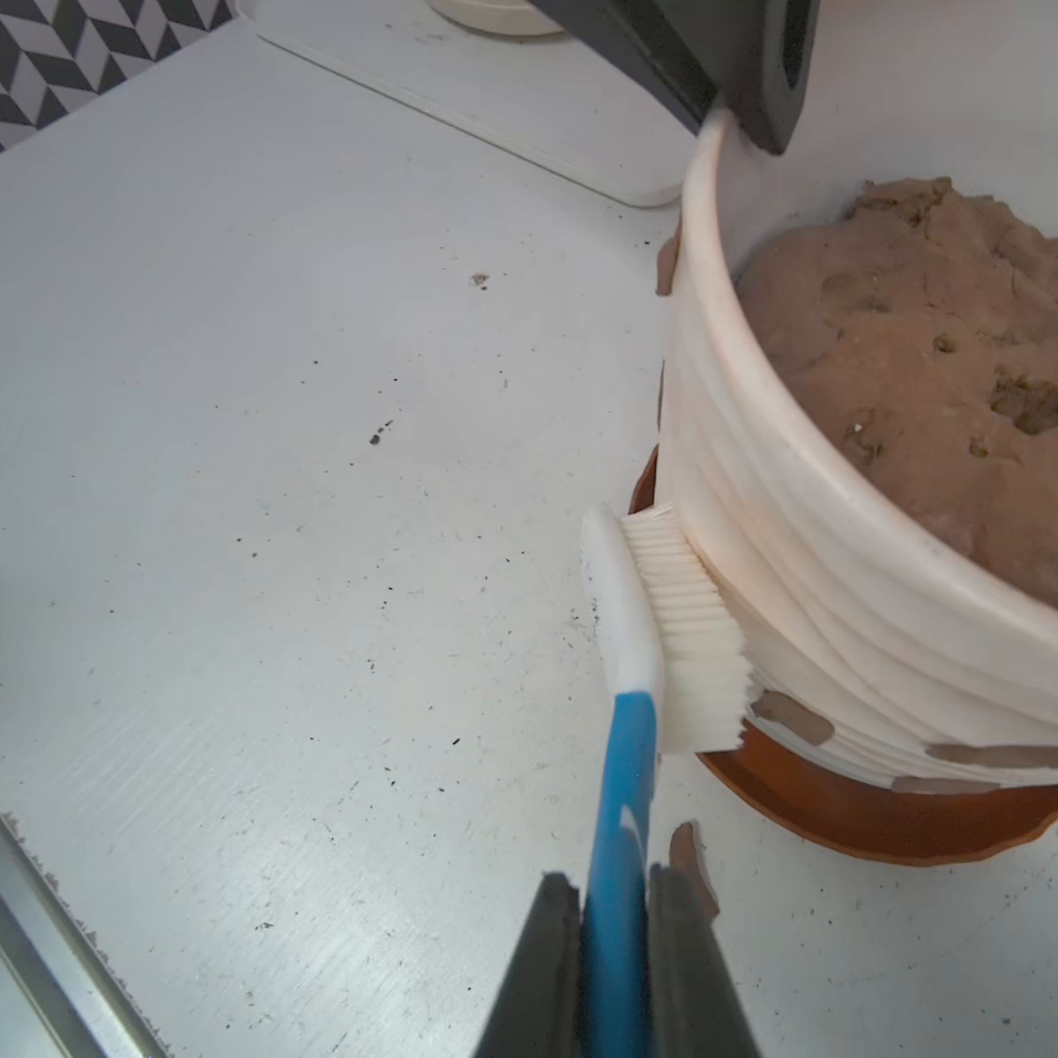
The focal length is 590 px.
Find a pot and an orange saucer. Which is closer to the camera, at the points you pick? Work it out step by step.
Pot: pixel (835, 584), depth ≈ 10.2 cm
Orange saucer: pixel (884, 823), depth ≈ 21.4 cm
Compare the depths: 10.2 < 21.4
Closer to the camera: pot
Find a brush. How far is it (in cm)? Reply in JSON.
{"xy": [625, 634], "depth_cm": 11.6}
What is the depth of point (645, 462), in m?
0.297
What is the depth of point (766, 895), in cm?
22.6
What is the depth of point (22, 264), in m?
0.350
